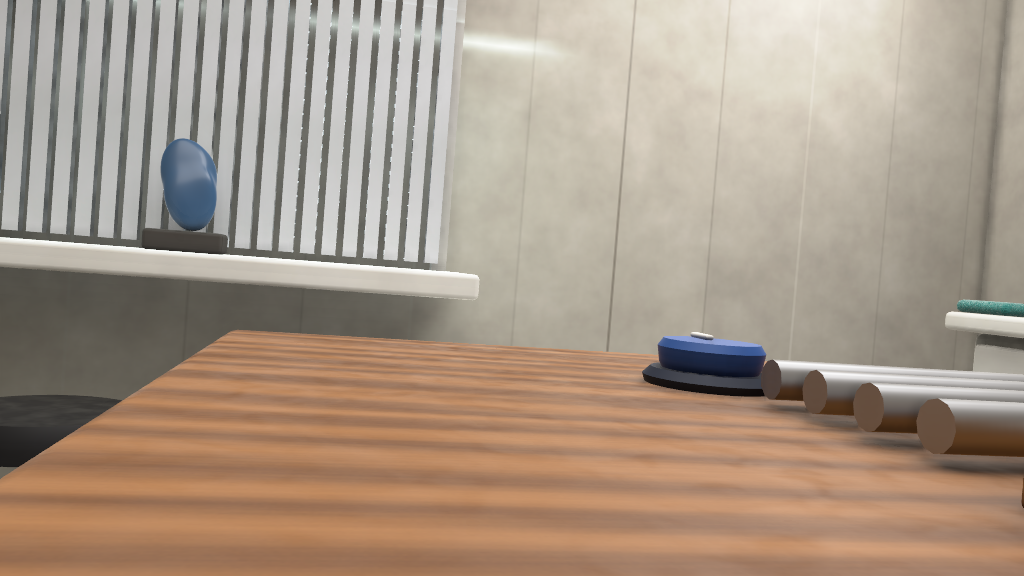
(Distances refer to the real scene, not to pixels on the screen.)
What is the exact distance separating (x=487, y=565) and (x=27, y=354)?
230.9cm

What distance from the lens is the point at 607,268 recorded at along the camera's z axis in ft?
8.032

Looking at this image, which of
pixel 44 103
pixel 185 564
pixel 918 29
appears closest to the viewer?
pixel 185 564

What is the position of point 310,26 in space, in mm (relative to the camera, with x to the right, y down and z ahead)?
(-556, -721, 2251)

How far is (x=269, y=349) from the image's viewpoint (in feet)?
2.063

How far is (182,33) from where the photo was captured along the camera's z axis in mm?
2045

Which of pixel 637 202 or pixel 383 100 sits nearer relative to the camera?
pixel 383 100

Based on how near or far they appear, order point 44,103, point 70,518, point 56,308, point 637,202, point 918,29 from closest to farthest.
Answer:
1. point 70,518
2. point 44,103
3. point 56,308
4. point 637,202
5. point 918,29

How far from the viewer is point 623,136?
8.017ft

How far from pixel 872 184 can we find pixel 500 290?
1259 mm

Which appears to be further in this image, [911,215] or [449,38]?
[911,215]

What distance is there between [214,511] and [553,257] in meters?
2.197

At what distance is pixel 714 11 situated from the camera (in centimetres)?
248.8

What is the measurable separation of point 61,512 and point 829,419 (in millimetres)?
418

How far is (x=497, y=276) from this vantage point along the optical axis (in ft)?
7.813

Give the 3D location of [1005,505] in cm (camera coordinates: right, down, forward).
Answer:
(18.9, 8.3, 31.2)

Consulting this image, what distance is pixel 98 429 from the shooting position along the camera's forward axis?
1.051 feet

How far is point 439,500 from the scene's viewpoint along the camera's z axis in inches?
10.23

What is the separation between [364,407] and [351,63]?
2.021 meters

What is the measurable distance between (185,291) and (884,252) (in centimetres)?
213.3

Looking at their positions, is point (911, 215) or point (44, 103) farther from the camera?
point (911, 215)

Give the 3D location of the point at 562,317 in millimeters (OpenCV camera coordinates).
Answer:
(150, 88, 2425)

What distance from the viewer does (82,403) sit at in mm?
1703
